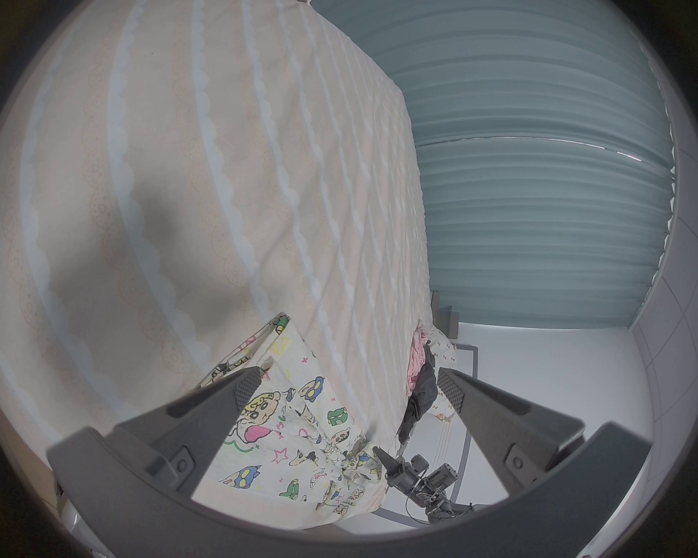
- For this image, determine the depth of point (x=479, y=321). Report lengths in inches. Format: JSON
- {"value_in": 65.4}
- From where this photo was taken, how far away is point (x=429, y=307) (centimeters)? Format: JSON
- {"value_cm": 132.7}
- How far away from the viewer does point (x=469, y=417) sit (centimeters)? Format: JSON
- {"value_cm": 6.2}
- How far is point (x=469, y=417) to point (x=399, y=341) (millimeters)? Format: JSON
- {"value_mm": 628}
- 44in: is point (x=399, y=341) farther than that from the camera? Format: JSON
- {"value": false}
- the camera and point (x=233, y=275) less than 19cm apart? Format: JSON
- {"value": true}
